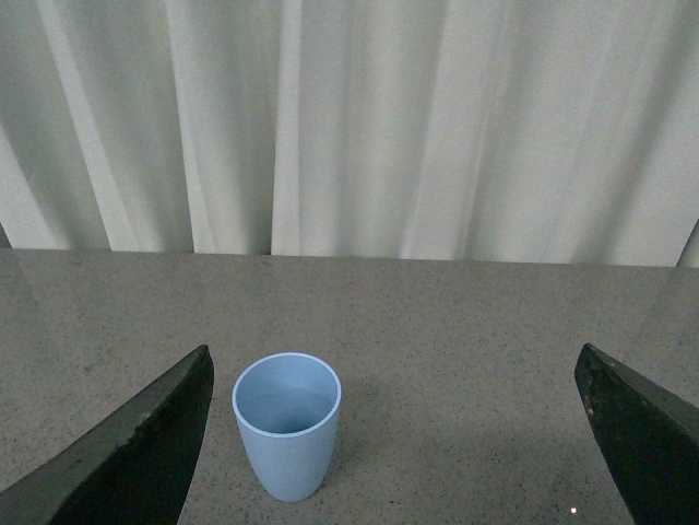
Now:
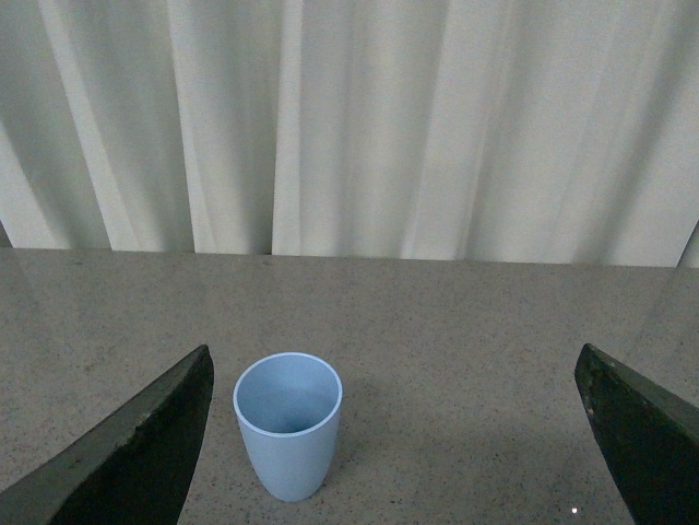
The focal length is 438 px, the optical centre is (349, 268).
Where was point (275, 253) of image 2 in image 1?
[275, 253]
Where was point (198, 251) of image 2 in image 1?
[197, 251]
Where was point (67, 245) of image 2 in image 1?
[66, 246]
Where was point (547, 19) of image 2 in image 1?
[546, 18]
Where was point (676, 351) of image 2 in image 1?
[675, 351]
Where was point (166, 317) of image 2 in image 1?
[165, 318]
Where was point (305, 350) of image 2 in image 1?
[304, 350]
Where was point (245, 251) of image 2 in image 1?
[244, 251]
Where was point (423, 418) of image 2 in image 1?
[422, 418]
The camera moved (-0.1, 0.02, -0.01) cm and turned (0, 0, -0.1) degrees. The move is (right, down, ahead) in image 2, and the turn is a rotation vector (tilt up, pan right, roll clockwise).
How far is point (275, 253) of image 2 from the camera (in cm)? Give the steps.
Match in image 1: (275, 253)
Lens distortion: small
Without the rotation = (275, 253) rotated by (0, 0, 0.1) degrees = (275, 253)
Shift in x = 275 - 275 = 0 px, too small to triangulate
Depth ≈ 71.8 cm
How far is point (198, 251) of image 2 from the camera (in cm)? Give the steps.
Match in image 1: (197, 251)
Lens distortion: small
Without the rotation = (197, 251) rotated by (0, 0, 0.1) degrees = (197, 251)
Shift in x = 197 - 198 = -1 px, too small to triangulate
Depth ≈ 72.0 cm
